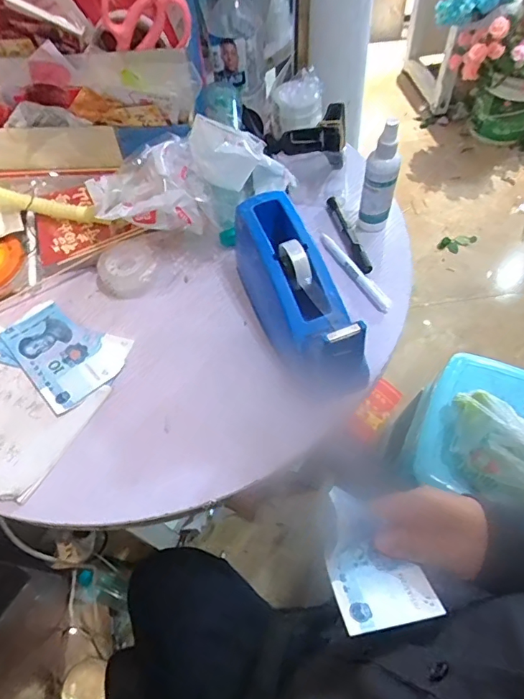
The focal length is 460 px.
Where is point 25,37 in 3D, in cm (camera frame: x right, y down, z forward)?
(-27.3, -35.9, 53.3)

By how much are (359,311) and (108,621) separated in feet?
2.900

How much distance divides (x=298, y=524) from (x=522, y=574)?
0.838m

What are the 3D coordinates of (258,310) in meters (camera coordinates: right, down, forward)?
(-0.004, -0.044, 0.516)

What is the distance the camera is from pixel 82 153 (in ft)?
1.975

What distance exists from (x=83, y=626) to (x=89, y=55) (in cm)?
104.6

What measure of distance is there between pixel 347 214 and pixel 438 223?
1.098 meters

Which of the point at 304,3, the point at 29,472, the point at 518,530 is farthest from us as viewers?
the point at 304,3

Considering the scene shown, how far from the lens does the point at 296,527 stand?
1.125 m

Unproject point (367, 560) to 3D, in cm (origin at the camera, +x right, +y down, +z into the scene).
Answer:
(7.9, 15.9, 34.9)

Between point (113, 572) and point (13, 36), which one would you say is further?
point (113, 572)

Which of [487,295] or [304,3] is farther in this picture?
[487,295]

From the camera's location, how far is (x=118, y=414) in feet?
1.542

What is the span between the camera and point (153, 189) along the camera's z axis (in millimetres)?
528

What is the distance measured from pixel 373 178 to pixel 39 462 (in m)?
0.465

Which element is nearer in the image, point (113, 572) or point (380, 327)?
point (380, 327)

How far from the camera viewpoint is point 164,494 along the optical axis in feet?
1.407

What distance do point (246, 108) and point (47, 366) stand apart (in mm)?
427

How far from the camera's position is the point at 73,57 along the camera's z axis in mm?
547

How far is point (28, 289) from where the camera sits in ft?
1.844

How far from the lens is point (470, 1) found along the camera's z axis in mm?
1388

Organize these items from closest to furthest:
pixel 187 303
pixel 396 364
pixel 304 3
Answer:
pixel 187 303 < pixel 304 3 < pixel 396 364

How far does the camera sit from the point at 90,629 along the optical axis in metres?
0.979
